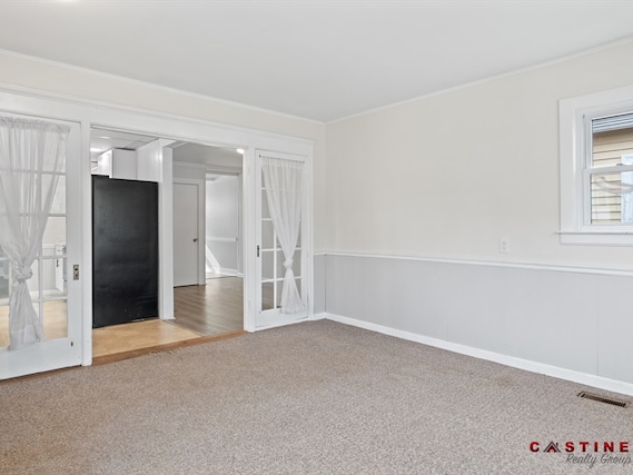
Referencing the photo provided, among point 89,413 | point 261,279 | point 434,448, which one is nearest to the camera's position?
point 434,448

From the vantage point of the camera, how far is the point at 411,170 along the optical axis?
454cm

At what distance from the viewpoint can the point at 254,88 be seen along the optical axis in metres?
4.13

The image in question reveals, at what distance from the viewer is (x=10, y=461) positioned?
2.19 meters

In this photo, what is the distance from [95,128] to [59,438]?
2573mm

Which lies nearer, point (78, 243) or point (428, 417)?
point (428, 417)

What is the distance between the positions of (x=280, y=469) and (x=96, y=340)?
337 centimetres

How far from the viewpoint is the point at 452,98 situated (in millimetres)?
4138

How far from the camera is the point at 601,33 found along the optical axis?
2.98 meters

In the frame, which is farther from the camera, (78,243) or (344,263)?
(344,263)

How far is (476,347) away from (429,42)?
273 cm

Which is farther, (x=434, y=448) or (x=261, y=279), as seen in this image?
(x=261, y=279)

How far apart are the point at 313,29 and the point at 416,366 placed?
284 centimetres

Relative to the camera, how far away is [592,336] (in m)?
3.25

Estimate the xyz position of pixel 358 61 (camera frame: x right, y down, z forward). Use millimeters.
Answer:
(354, -1472, 3486)

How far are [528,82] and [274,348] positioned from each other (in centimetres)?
339

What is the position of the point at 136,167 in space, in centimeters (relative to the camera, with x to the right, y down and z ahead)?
(-268, -104, 617)

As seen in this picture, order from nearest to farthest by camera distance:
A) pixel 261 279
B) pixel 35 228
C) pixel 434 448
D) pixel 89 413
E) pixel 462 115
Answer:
pixel 434 448 < pixel 89 413 < pixel 35 228 < pixel 462 115 < pixel 261 279

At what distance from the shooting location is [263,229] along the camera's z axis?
498 centimetres

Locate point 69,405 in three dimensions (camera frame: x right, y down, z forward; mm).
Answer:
(-1705, 1159, 2864)

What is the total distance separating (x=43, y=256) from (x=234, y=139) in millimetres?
2177

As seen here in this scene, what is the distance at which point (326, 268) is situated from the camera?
5.53m

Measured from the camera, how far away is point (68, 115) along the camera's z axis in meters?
3.56
